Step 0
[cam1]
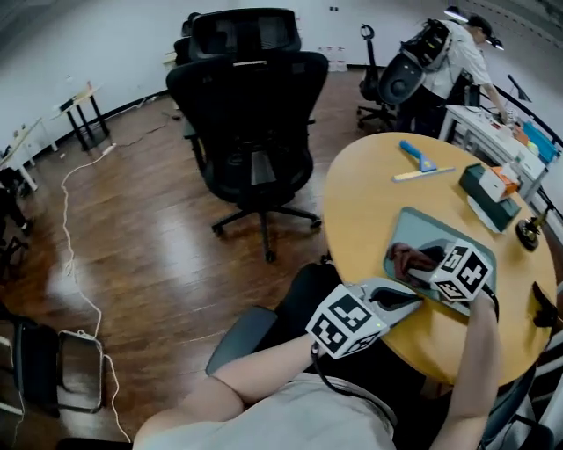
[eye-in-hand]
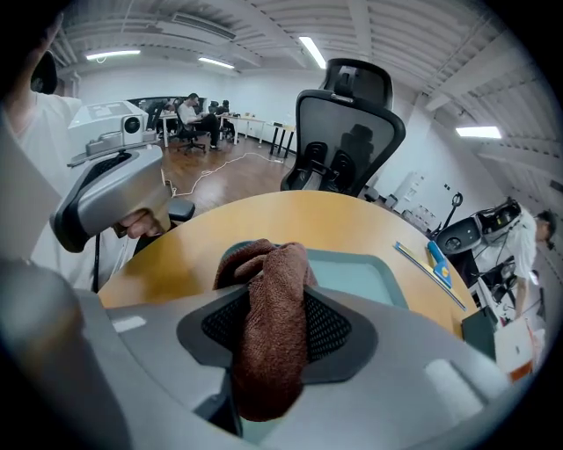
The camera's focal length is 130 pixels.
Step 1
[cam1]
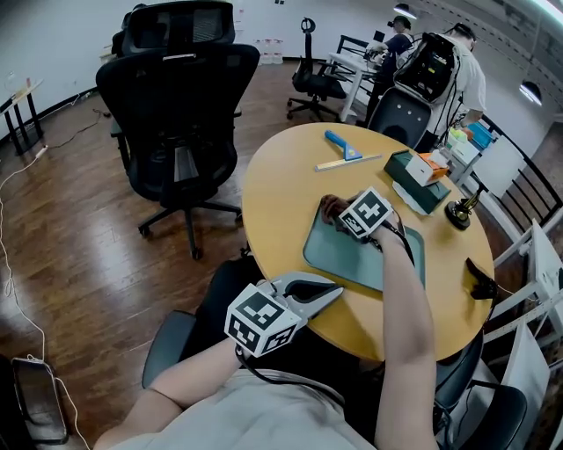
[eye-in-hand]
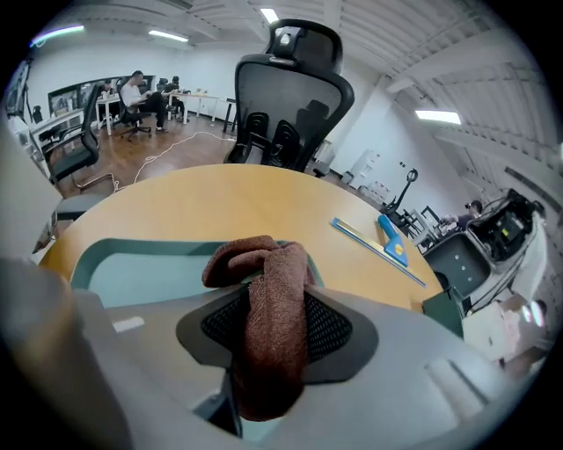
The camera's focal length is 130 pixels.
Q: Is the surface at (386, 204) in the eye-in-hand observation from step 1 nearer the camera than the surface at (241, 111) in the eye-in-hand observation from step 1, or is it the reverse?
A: surface at (241, 111) in the eye-in-hand observation from step 1
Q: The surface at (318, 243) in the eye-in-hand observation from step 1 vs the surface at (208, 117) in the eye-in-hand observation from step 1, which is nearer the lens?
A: surface at (318, 243) in the eye-in-hand observation from step 1
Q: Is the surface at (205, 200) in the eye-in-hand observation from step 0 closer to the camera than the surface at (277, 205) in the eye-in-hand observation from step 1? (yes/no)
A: no
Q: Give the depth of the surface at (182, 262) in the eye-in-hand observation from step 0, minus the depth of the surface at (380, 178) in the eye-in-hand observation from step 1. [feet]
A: -9.8
